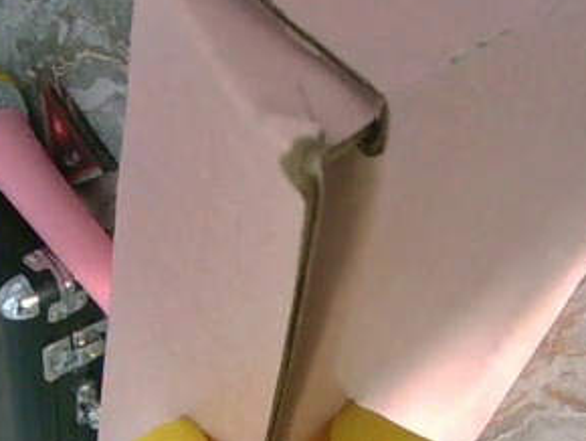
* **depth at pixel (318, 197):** 5.5 cm.
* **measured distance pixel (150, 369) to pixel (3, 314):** 31.9 cm.
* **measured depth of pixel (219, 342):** 7.2 cm.
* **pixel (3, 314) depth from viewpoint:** 38.2 cm.
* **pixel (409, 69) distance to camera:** 5.7 cm.
